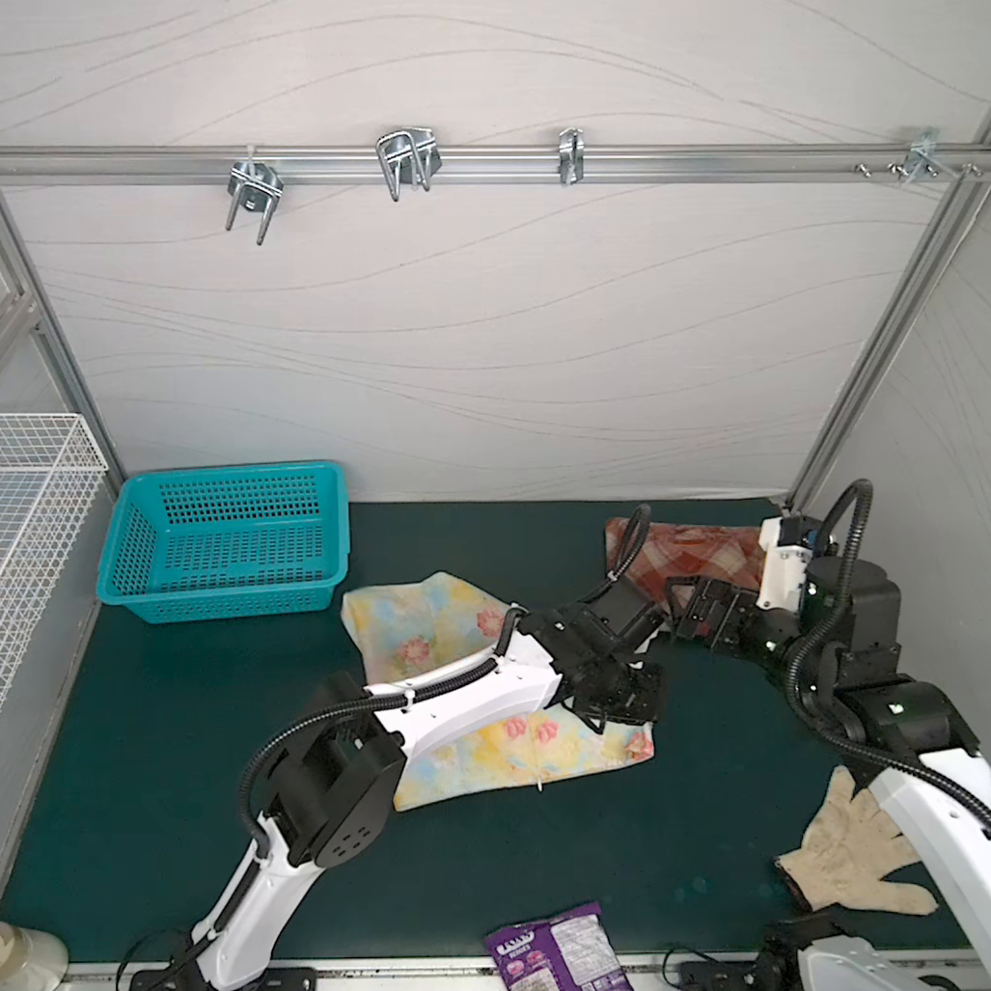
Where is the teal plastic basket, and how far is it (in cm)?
(264, 542), 118.1 cm
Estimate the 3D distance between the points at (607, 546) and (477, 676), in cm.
65.6
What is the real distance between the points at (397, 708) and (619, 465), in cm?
82.8
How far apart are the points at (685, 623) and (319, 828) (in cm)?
39.0
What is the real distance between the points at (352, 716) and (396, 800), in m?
0.367
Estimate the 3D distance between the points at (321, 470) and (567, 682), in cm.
65.0
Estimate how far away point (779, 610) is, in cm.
66.6
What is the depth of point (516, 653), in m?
0.619
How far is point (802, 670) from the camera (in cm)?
56.9
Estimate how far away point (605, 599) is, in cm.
70.7
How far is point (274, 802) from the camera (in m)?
0.562
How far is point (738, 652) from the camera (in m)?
0.676
